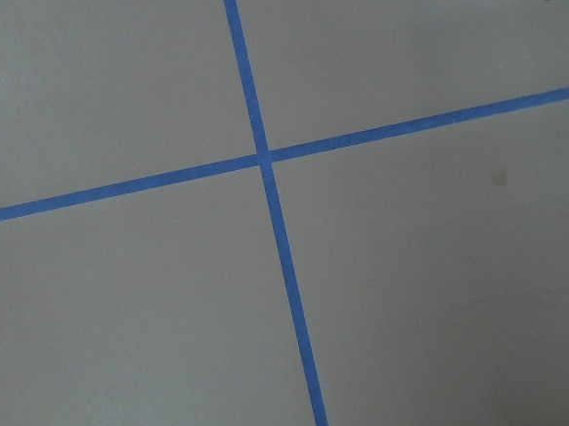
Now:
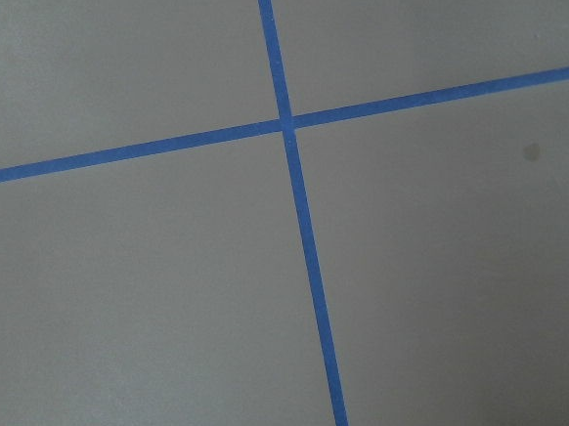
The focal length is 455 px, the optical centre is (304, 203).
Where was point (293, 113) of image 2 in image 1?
[270, 148]
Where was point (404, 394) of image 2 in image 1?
[386, 416]
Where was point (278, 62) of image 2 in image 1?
[253, 99]
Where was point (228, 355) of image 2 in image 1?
[214, 383]
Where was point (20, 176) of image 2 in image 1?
[8, 217]
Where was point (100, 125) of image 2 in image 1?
[84, 165]
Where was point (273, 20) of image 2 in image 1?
[247, 60]
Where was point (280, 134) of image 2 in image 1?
[257, 168]
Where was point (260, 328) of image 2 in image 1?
[244, 356]
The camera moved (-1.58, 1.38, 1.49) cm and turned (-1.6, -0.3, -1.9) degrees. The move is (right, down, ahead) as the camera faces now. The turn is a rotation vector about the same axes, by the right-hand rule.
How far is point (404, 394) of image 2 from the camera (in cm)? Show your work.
Same point in image 1: (386, 416)
Lens distortion: small
Without the rotation = (386, 416) rotated by (1.6, 0.3, 1.9) degrees = (381, 403)
Parallax in x = 381 − 404 = -23 px
Pixels from centre = 381 − 304 = 77 px
Depth = (focal length × move right − pixels from centre × move ahead) / parallax = (455 × (-1.58) − 77 × 1.49) / (-23) = (-718.9 − 114.73) / (-23) = -833.63 / (-23) = 36.2 cm
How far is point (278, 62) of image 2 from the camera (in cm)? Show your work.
Same point in image 1: (253, 99)
Lens distortion: small
Without the rotation = (253, 99) rotated by (1.6, 0.3, 1.9) degrees = (259, 84)
Parallax in y = 84 − 62 = 22 px
Pixels from centre = 84 − 203 = -119 px
Depth = (focal length × move down − pixels from centre × move ahead) / parallax = (455 × 1.38 − (-119) × 1.49) / 22 = (627.9 − (-177.31)) / 22 = 805.21 / 22 = 36.6 cm
